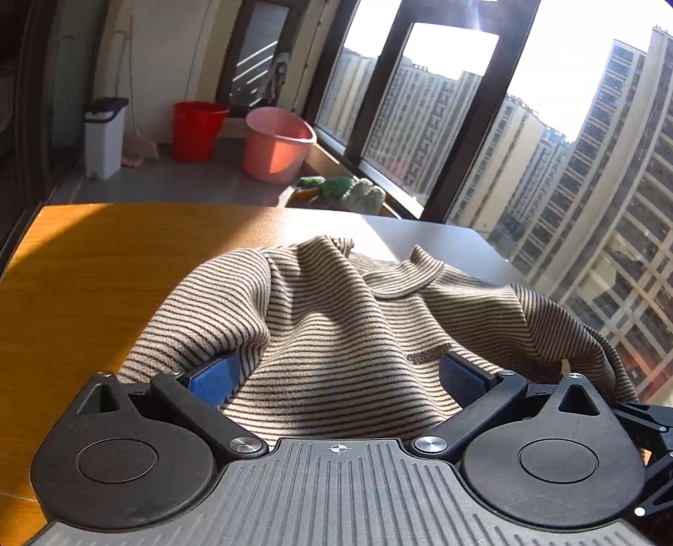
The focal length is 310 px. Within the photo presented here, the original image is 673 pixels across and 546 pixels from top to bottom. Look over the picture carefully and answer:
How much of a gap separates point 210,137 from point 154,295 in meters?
1.778

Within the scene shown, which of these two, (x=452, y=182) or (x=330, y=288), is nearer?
(x=330, y=288)

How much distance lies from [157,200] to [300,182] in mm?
737

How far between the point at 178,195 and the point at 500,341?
143.5cm

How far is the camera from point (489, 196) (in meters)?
1.050

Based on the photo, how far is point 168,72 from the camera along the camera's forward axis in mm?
1407

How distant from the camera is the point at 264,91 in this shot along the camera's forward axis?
1.835 metres

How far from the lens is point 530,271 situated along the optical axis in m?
0.939

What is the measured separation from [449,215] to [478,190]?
0.166 m

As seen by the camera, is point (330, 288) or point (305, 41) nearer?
point (330, 288)

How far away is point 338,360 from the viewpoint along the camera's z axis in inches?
6.50

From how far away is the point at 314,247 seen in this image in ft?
0.769

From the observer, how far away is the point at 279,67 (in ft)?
5.719

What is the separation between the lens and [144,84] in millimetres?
1359

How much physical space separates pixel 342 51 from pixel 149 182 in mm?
1520

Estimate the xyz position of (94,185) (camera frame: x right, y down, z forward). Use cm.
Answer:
(-114.6, -43.4, 111.0)

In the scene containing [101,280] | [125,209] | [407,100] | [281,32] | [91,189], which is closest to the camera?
[101,280]

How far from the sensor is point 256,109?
1.671 metres

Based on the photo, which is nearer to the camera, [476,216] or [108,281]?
[108,281]

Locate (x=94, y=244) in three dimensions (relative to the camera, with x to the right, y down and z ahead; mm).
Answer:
(-186, -25, 187)

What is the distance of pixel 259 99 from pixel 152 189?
1073 mm

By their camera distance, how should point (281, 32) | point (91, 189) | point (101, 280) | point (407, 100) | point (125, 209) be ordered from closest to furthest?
point (101, 280)
point (125, 209)
point (91, 189)
point (407, 100)
point (281, 32)

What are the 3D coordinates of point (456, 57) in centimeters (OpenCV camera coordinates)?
(52.0, -96.1, 105.2)
